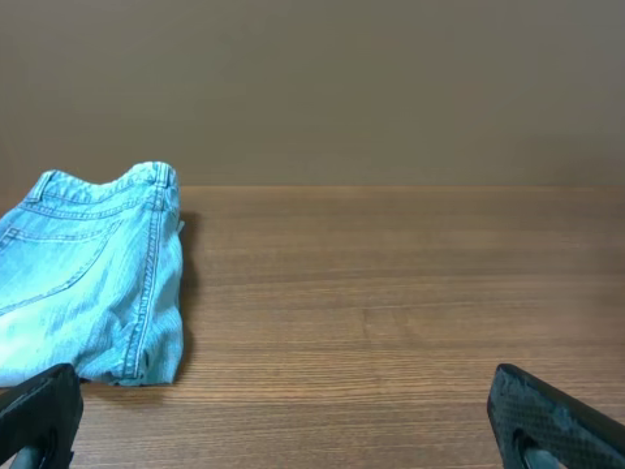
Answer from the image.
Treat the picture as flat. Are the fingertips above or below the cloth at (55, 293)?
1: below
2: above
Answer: 1
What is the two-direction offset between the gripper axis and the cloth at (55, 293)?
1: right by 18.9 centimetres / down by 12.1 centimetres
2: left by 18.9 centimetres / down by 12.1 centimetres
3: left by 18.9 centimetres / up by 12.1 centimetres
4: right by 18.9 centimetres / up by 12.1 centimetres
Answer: 2
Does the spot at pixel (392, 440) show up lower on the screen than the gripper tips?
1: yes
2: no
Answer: 1
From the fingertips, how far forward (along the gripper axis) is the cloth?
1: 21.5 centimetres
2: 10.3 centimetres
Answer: 1
